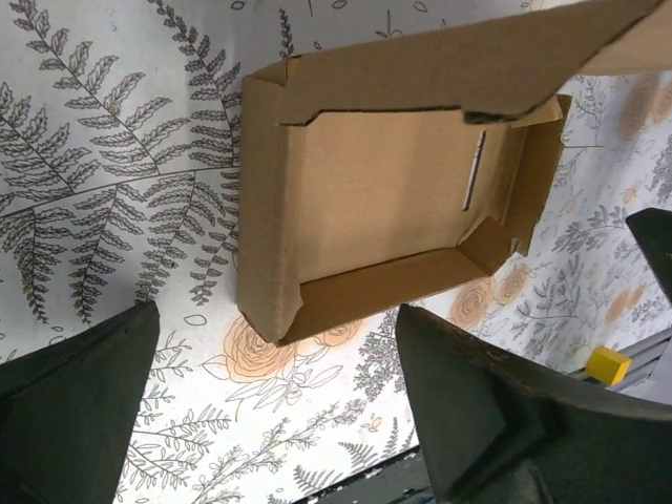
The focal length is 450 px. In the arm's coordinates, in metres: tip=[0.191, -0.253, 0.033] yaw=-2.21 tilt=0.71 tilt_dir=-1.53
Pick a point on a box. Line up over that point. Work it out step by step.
Box: pixel (339, 139)
Spot straight below the gripper: (271, 313)
Error right in the image ≈ 0.044 m
Error up in the image ≈ 0.049 m
Image right, in the arm's axes = (cos(yaw), sin(yaw)) = (cos(-2.21), sin(-2.21)) = (-0.597, -0.803)
Image up, in the arm's axes = (-sin(yaw), cos(yaw)) = (0.803, -0.597)
Move = error right × image right + error up × image up = 0.044 × (-0.597, -0.803) + 0.049 × (0.803, -0.597) = (0.013, -0.065) m
New position = tip + move = (0.191, -0.253) + (0.013, -0.065) = (0.204, -0.318) m
Length of the move = √(0.013² + (-0.065)²) = 0.066 m
Lined up before the move (within 0.02 m)? 0.066 ≥ 0.02, so no
